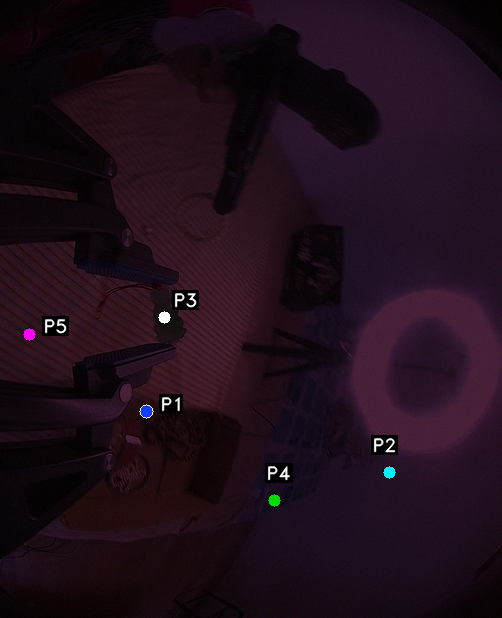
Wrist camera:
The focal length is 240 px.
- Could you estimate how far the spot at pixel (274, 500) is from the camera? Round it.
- Its depth is about 66 centimetres.
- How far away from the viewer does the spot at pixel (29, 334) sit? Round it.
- Roughly 17 centimetres.
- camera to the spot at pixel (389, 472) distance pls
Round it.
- About 98 centimetres.
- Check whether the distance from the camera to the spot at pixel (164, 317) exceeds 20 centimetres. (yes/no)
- no
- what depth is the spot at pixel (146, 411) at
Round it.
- The camera is 27 centimetres from the spot at pixel (146, 411).
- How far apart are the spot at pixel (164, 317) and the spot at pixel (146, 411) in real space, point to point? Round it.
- It comes to 21 centimetres.
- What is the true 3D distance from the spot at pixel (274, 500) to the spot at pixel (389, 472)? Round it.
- About 95 centimetres, straight-line.
